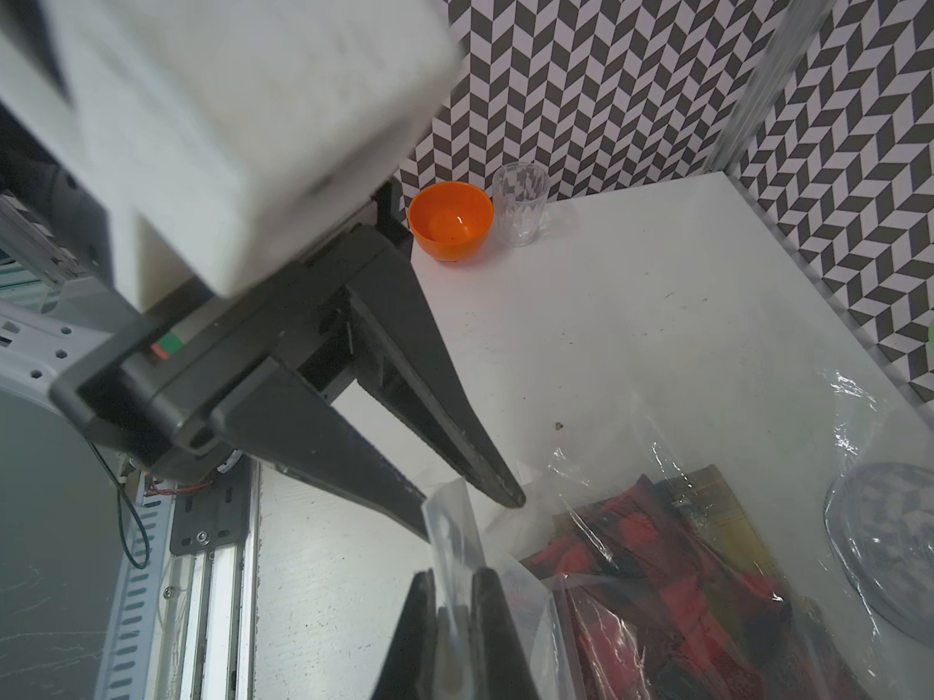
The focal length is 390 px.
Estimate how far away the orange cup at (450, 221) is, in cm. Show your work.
Actual size ≈ 11.6 cm
Edge pixels: (450, 181), (450, 261)
Apparent size = 261 - 181 = 80 px
Distance from the camera = focal length * actual size / apparent size = 390 * 11.6 / 80 = 56.5 cm
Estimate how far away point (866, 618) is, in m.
0.33
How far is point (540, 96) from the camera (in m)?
0.51
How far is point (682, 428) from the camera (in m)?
0.43
